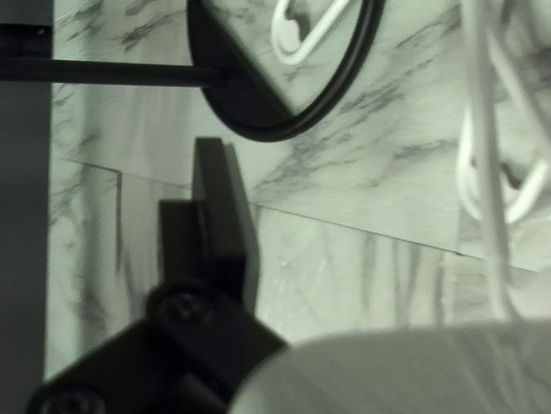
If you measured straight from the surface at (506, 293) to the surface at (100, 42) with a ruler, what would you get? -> approximately 0.401 m
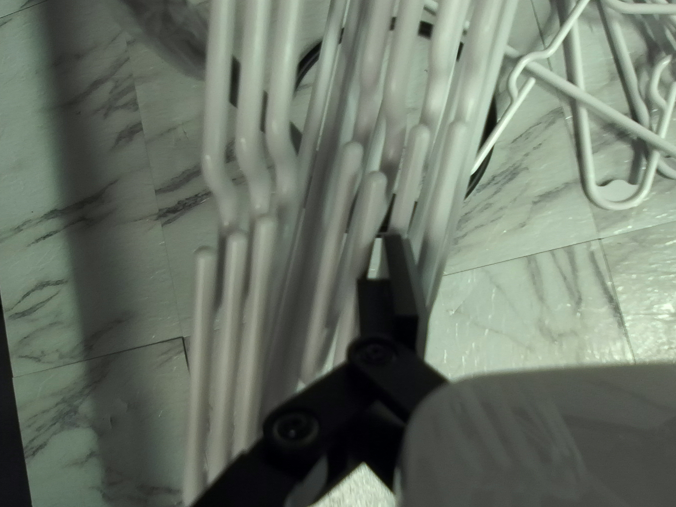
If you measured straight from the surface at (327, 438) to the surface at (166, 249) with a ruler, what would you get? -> approximately 0.341 m
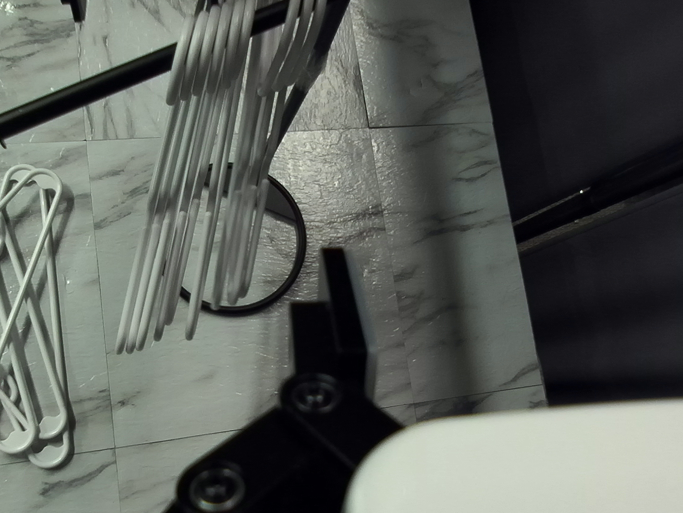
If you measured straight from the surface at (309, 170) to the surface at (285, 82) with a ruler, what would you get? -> approximately 0.337 m
